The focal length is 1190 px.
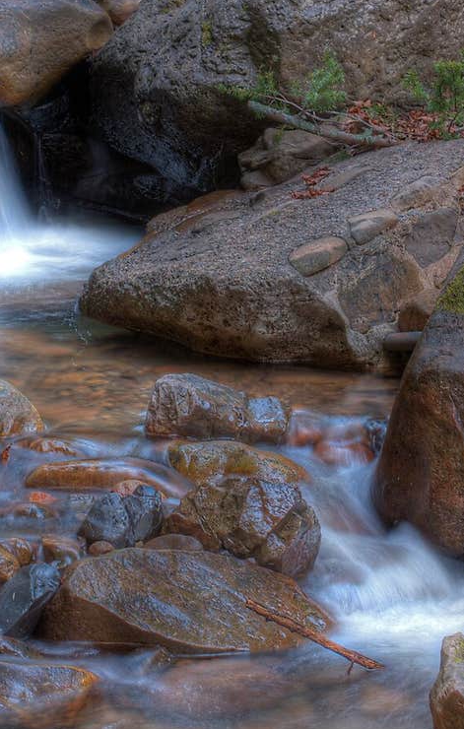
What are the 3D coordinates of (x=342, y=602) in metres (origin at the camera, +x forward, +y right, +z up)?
(4.82, 0.44, -0.94)

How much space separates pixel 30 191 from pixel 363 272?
4.13 metres

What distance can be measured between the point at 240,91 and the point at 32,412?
10.1 feet

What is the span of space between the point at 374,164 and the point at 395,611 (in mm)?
3420

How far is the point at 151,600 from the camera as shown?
4410 millimetres

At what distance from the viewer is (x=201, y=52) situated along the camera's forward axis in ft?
26.9

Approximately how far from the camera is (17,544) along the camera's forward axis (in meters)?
4.77

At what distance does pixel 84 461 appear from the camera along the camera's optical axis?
5362 mm

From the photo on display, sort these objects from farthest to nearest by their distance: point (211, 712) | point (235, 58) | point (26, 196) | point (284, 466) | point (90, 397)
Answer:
1. point (26, 196)
2. point (235, 58)
3. point (90, 397)
4. point (284, 466)
5. point (211, 712)

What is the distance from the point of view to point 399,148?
752cm

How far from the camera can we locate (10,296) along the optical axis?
26.3ft

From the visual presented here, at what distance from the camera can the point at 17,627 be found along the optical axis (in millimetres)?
4385

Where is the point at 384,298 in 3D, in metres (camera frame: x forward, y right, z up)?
(6.57, 0.85, 0.36)

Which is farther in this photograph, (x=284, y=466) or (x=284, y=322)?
(x=284, y=322)

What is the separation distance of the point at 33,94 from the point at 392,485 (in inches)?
208

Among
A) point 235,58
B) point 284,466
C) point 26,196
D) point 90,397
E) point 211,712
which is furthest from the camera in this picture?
point 26,196

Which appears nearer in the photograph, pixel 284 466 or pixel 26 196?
pixel 284 466

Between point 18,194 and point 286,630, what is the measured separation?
19.8ft

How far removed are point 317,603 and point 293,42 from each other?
429cm

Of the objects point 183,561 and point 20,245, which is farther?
point 20,245

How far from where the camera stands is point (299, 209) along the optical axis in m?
7.17

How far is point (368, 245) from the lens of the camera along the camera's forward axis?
21.6 feet

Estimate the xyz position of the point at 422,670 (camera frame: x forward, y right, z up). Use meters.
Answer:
(4.33, 0.68, -1.09)
